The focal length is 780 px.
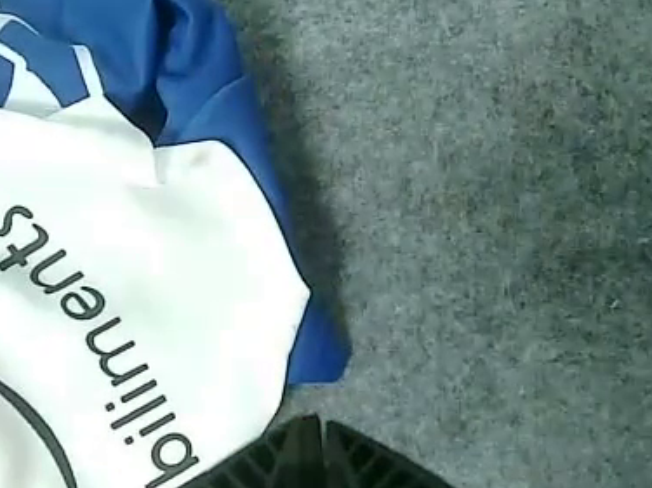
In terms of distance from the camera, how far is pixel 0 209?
243 millimetres

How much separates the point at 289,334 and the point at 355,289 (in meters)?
0.04

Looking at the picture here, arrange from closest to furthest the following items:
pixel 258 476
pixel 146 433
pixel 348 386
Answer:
pixel 258 476, pixel 146 433, pixel 348 386

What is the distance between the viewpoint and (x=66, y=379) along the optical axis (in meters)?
0.24

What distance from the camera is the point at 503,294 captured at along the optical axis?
10.49 inches

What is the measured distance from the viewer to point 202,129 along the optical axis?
24.8 cm

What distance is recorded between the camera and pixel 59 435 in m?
0.24

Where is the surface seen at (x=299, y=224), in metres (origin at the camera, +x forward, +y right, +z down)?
(0.284, -0.009, -0.007)

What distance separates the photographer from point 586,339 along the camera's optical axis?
0.850 ft

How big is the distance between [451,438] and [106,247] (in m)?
0.13

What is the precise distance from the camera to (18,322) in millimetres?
237

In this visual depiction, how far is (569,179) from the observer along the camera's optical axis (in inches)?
10.61

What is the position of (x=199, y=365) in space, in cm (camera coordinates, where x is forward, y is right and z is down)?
(24.7, -4.0, 3.8)

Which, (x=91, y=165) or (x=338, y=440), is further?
(x=91, y=165)

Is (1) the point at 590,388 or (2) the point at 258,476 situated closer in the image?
(2) the point at 258,476

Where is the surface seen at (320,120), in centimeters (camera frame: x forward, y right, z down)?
(28.9, -0.2, -4.5)

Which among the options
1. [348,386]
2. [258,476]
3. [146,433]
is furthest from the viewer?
[348,386]

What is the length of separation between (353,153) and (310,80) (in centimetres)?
3.2

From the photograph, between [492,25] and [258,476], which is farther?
[492,25]

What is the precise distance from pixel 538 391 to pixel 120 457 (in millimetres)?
137

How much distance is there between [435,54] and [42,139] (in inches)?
5.35

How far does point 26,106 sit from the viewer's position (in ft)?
0.81

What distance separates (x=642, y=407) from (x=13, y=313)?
0.657 feet
